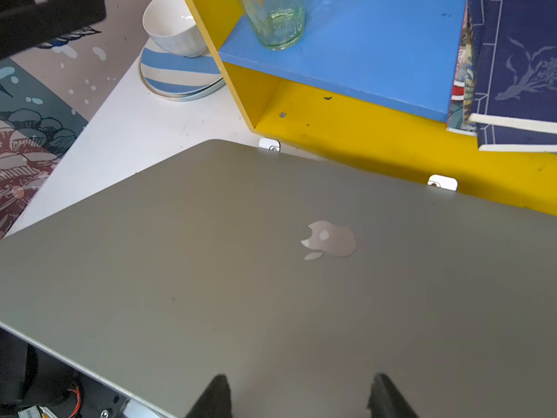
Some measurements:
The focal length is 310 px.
1. Where does the lid at pixel <334, 301> sit laterally compared with the fingertips, in cm? Return JSON. Positive means right.
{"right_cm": 1.5}
2. fingertips to the lid at pixel <334, 301>, forward component along the gripper's pointing direction only, in cm? Return JSON.
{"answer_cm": 4.9}
